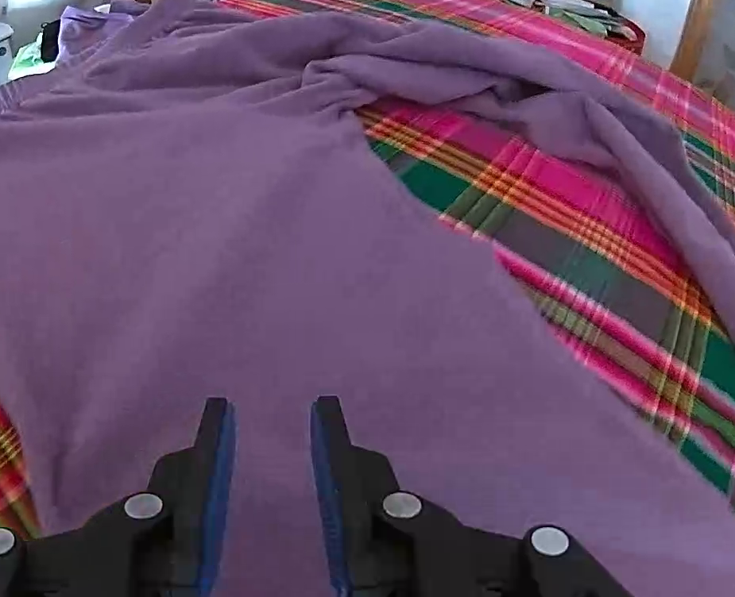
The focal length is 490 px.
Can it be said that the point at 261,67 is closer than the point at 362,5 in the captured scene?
Yes

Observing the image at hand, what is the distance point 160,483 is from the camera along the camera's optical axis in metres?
0.084

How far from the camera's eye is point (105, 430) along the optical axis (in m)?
0.152

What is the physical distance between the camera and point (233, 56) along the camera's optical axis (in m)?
0.310

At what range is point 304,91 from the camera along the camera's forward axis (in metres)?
0.295

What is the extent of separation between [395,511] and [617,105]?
1.084 feet

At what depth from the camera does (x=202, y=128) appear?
0.881ft

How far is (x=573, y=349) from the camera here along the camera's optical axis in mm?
210

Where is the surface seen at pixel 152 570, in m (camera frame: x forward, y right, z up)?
(0.065, -0.033, -0.045)

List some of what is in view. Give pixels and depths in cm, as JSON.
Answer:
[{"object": "purple sweater", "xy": [216, 244], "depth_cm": 21.5}]

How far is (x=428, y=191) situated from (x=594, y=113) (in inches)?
5.69

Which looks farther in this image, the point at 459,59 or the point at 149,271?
the point at 459,59

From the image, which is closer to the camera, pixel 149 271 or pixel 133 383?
pixel 133 383

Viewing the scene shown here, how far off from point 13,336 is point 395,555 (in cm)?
18.7

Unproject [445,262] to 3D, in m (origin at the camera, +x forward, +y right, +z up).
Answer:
(0.221, 0.036, 0.016)

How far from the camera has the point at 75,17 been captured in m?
0.520

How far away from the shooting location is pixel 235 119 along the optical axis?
0.277 metres

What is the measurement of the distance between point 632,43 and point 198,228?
50.46 inches
